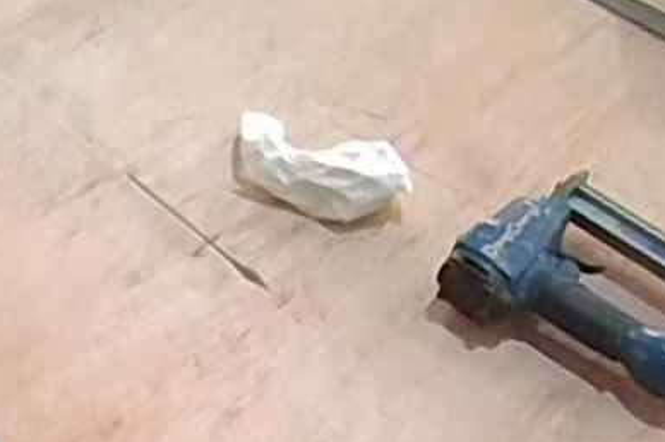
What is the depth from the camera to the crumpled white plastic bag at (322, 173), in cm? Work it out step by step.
Edges: (235, 150), (411, 190)
Real span across the view ≈ 14.9 cm
Span in pixels = sqrt((411 - 235)^2 + (190 - 150)^2) = 180 px
Focal length ≈ 1100 px
Distance from the camera = focal length * real span / span in pixels = 1100 * 14.9 / 180 = 91.1 cm
